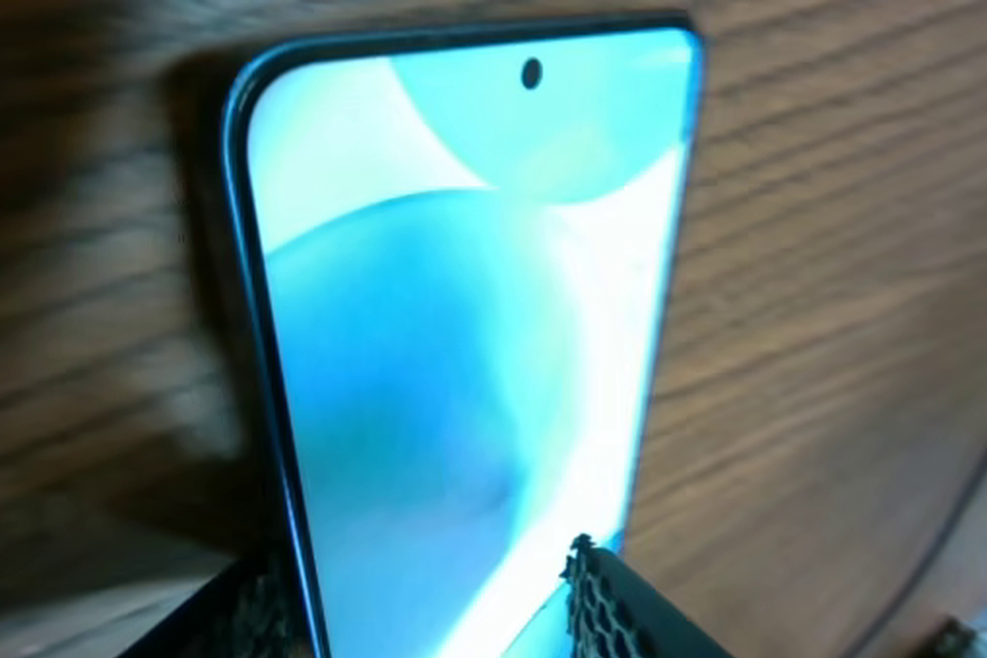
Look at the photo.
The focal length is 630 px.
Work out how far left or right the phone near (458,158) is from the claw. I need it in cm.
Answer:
right: 0.3 cm
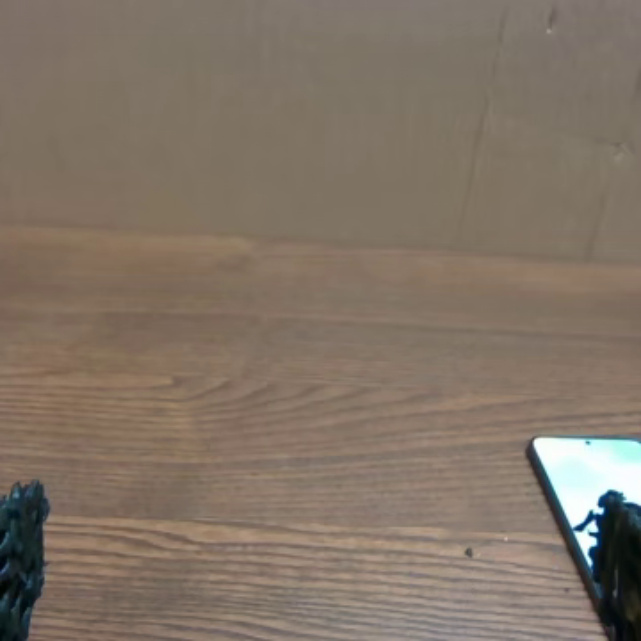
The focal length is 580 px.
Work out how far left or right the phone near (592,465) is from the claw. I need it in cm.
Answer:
right: 15.8 cm
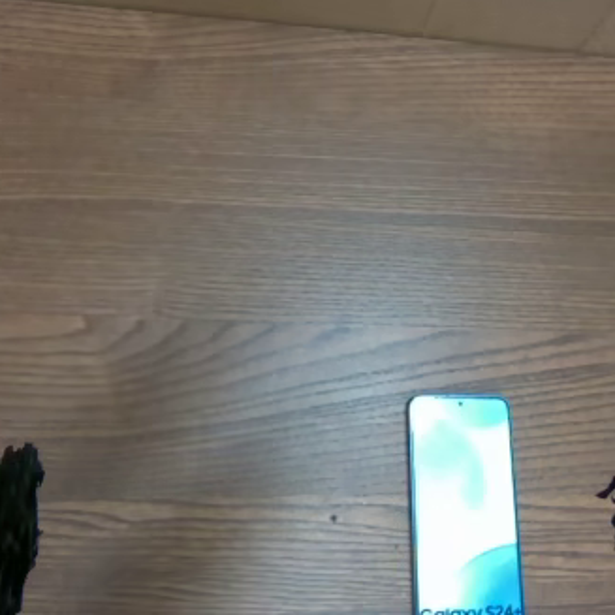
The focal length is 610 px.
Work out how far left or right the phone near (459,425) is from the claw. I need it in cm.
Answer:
right: 9.0 cm
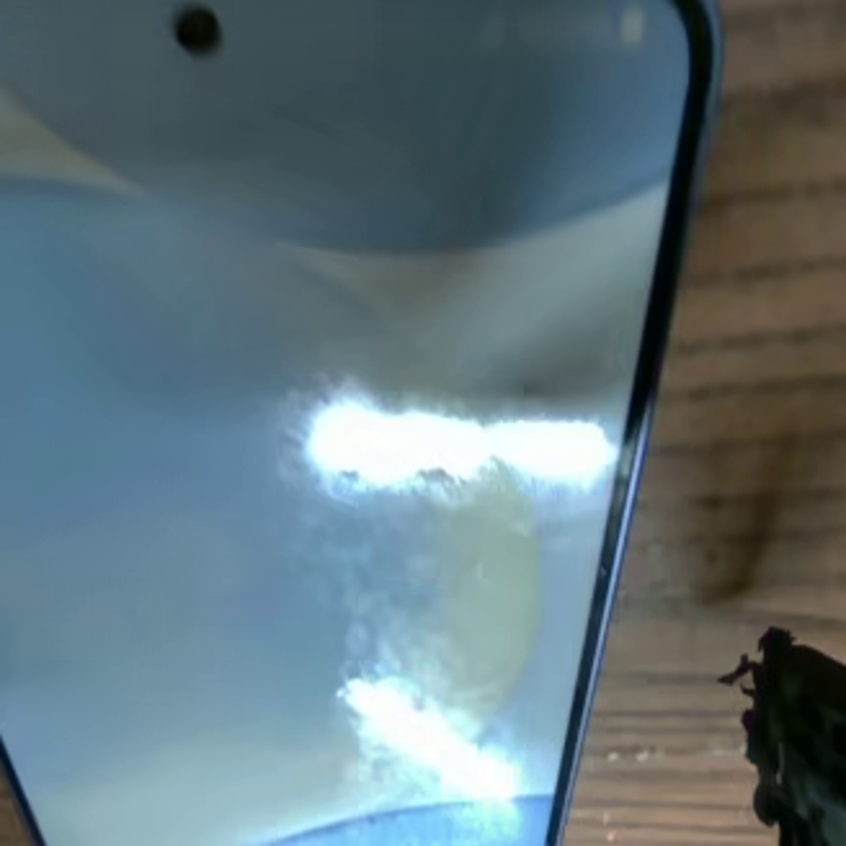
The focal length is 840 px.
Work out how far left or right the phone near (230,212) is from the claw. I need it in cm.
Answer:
left: 0.9 cm
